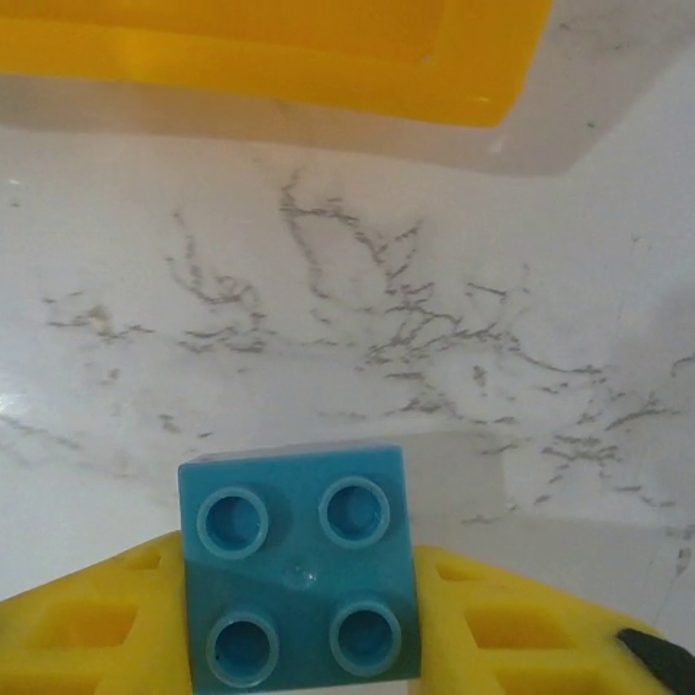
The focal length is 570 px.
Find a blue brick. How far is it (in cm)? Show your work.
Pixel: (297, 543)
Edges: (186, 577), (411, 561)
Size in pixels = √((411 - 186)² + (577 - 561)²) = 226 px
Real size ≈ 3.1 cm
Depth = focal length × real size / size in pixels = 570 × 3.1 / 226 = 7.8 cm
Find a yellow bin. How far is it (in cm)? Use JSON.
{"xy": [445, 61], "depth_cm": 8.9}
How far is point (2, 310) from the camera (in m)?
0.121
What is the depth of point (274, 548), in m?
0.077
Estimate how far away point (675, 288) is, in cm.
11.7
